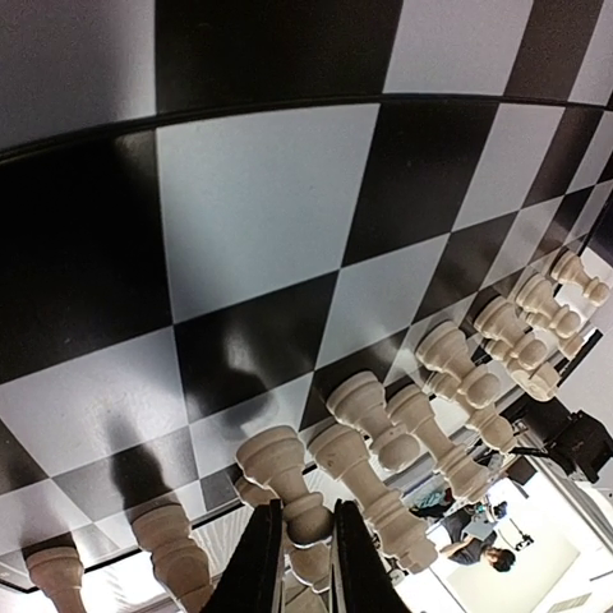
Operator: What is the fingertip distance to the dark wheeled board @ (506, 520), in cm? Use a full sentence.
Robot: I can't find the dark wheeled board in this picture.
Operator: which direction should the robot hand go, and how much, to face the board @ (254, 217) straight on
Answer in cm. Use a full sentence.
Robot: To face the board @ (254, 217) head-on, the hand should translate 0.7 cm to the left and 7.2 cm up.
